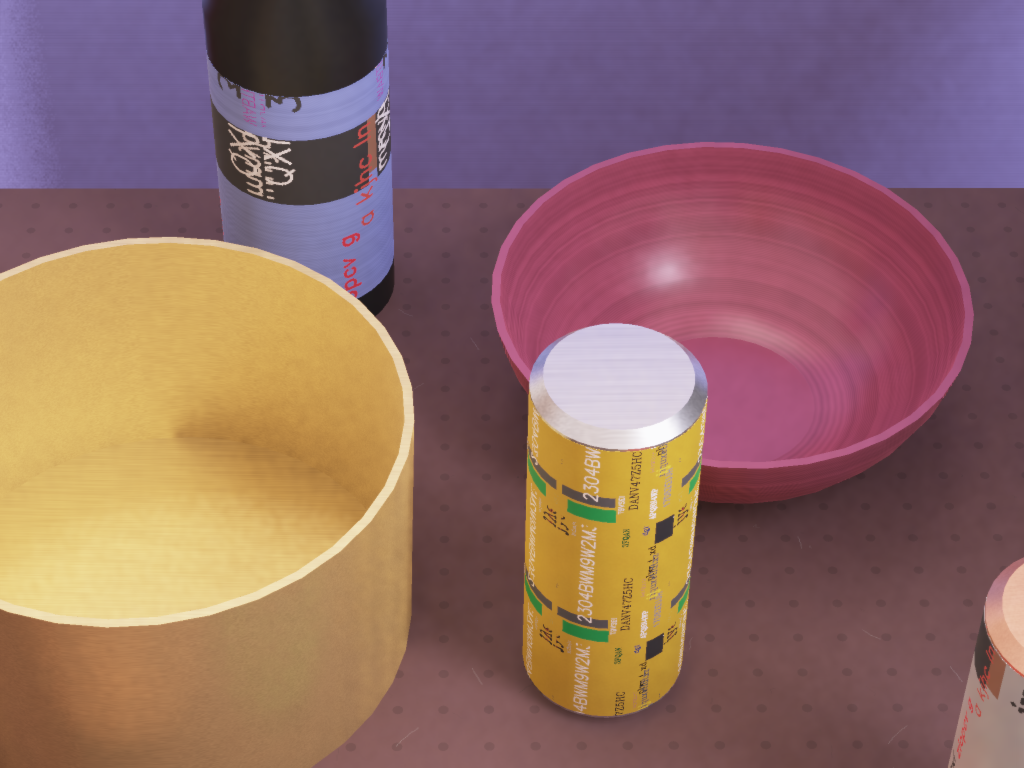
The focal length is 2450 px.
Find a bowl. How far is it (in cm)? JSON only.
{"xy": [755, 297], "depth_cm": 93.1}
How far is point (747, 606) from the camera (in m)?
0.836
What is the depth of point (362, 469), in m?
0.849
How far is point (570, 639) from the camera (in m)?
0.773
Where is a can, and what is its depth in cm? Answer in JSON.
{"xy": [610, 516], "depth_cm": 72.8}
